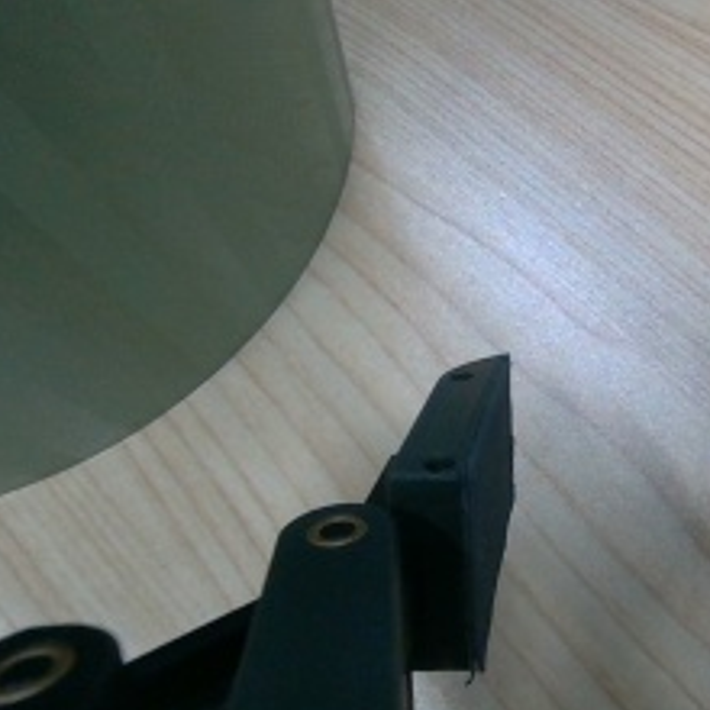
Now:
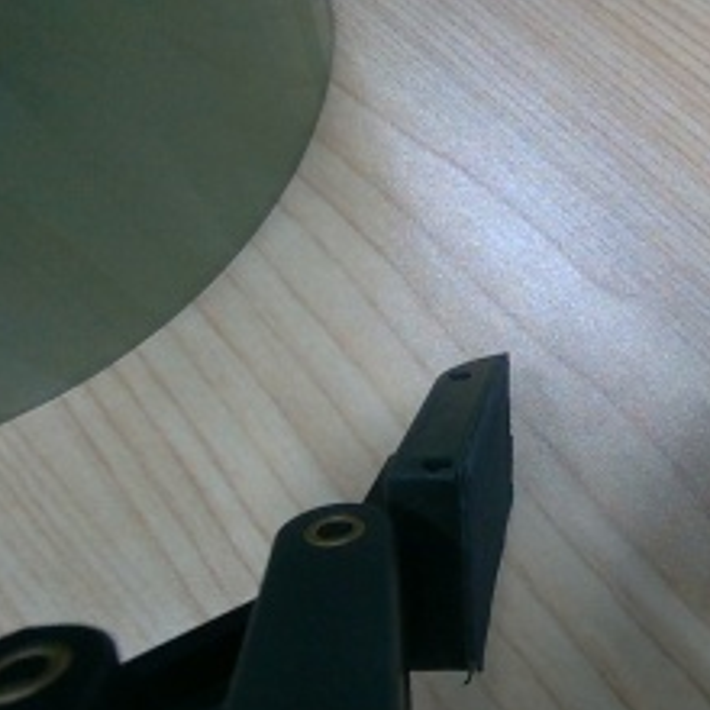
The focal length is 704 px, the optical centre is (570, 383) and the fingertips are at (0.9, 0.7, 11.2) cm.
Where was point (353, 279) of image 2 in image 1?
[373, 333]
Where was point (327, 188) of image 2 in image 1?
[350, 254]
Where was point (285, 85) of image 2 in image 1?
[312, 165]
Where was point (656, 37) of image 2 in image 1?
[639, 110]
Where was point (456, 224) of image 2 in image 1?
[463, 282]
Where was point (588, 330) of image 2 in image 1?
[581, 373]
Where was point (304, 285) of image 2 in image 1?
[331, 339]
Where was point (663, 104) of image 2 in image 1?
[645, 169]
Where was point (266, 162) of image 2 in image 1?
[296, 232]
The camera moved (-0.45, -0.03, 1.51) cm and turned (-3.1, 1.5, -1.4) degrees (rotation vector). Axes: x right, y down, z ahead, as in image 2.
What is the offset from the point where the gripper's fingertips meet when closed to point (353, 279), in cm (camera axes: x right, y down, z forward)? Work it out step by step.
Same point in image 1: (373, 333)
Lens distortion: small
Without the rotation = (373, 333) rotated by (3.1, -1.5, 1.4) degrees = (354, 289)
Shift in y = 289 - 279 = 10 px
Pixels from centre = 289 - 383 = -94 px
Depth = (focal length · move down - pixels from centre · move ahead) / shift = (704 · (-0.03) - (-94) · 1.51) / 10 = (-21.12 - (-141.94)) / 10 = 120.82 / 10 = 12.1 cm
Right of the camera = (x - centre x) · depth / focal length = (353 - 570) · 12.1 / 704 = -3.7 cm
Down from the camera = (y - centre y) · depth / focal length = (279 - 383) · 12.1 / 704 = -1.8 cm
Offset = (right, down, depth) - fingertips = (-3.7, -1.8, 12.1) - (0.9, 0.7, 11.2) = (-4.6, -2.5, 0.9) cm
Between the fingers? no
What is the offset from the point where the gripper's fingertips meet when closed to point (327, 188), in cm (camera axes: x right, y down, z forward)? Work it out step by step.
Same point in image 1: (350, 254)
Lens distortion: small
Without the rotation = (350, 254) rotated by (3.1, -1.5, 1.4) degrees = (331, 207)
Shift in y = 207 - 188 = 19 px
Pixels from centre = 207 - 383 = -176 px
Depth = (focal length · move down - pixels from centre · move ahead) / shift = (704 · (-0.03) - (-176) · 1.51) / 19 = (-21.12 - (-265.76)) / 19 = 244.64 / 19 = 12.9 cm
Right of the camera = (x - centre x) · depth / focal length = (327 - 570) · 12.9 / 704 = -4.5 cm
Down from the camera = (y - centre y) · depth / focal length = (188 - 383) · 12.9 / 704 = -3.6 cm
Offset = (right, down, depth) - fingertips = (-4.5, -3.6, 12.9) - (0.9, 0.7, 11.2) = (-5.4, -4.3, 1.7) cm
Between the fingers? no
